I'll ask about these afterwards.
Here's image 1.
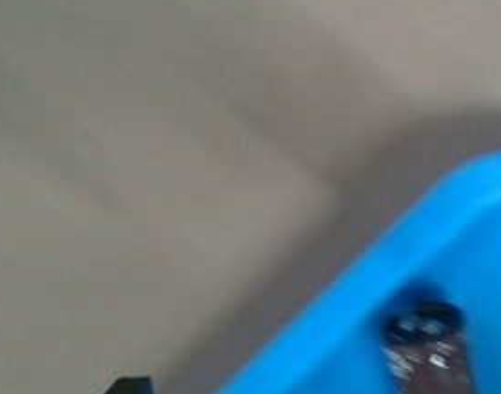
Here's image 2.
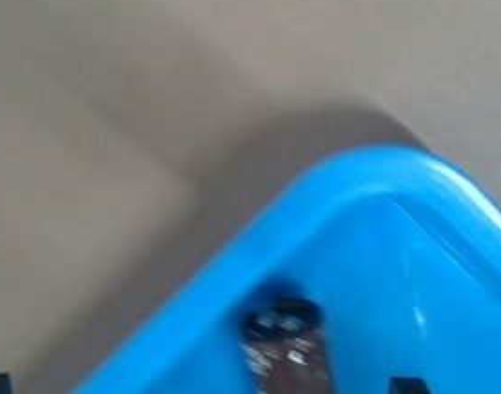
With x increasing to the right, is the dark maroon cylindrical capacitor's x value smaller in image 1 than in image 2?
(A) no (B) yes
A
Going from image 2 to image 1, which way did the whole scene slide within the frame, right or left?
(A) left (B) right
B
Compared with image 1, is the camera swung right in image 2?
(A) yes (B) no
A
